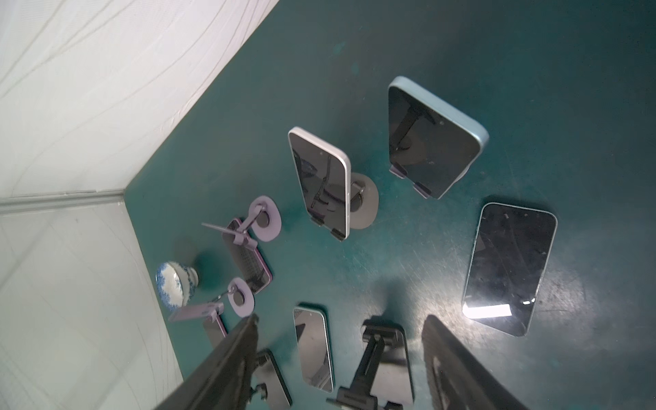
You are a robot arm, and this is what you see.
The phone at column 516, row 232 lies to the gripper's right.
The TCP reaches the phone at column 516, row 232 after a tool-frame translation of 21.0 cm to the right, 6.6 cm down and 16.5 cm forward.
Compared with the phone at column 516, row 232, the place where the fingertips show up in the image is lower.
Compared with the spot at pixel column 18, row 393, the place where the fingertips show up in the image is higher.
